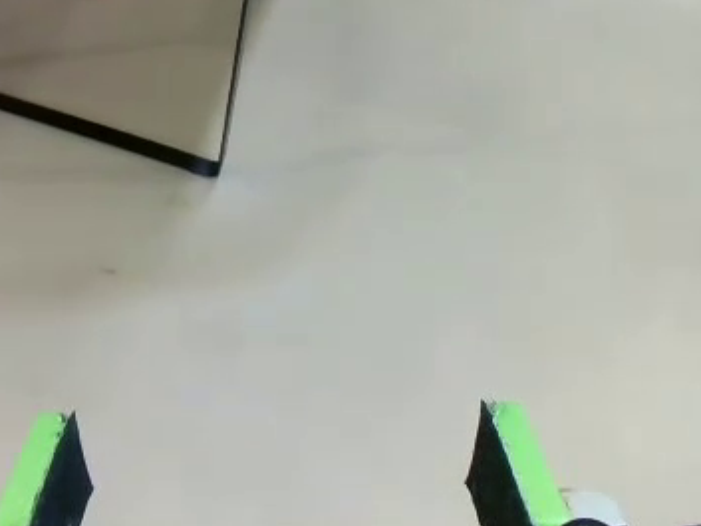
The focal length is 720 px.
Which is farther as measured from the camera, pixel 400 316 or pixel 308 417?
pixel 400 316

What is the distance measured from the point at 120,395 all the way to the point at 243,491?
0.08 metres

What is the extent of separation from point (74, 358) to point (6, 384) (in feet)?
0.12

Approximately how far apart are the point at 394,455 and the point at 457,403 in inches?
1.82

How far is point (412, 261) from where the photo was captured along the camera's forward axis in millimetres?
415

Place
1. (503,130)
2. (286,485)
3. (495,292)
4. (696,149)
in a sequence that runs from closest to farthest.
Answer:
(286,485)
(495,292)
(503,130)
(696,149)

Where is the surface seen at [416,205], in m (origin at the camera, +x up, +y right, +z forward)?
(0.034, 0.040, 0.430)

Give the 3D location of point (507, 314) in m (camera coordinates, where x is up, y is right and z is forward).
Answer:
(-0.031, 0.092, 0.415)

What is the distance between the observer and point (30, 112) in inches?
15.37

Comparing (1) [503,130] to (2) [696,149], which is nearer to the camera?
(1) [503,130]

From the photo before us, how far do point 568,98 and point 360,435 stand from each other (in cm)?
29.3

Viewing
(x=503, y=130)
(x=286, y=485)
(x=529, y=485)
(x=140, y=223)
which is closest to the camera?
(x=529, y=485)

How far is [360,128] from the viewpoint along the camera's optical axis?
44.5cm

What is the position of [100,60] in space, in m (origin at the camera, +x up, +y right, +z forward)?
(0.127, -0.156, 0.423)

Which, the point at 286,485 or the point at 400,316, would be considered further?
the point at 400,316

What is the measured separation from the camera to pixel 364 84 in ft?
1.51

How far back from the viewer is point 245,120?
0.43 meters

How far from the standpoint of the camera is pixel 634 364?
16.66 inches

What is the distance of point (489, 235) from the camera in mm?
435

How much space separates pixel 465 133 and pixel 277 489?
254 mm

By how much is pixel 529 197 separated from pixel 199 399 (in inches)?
9.54

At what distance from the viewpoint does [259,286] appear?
0.39m

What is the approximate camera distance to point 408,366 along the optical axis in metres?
0.39
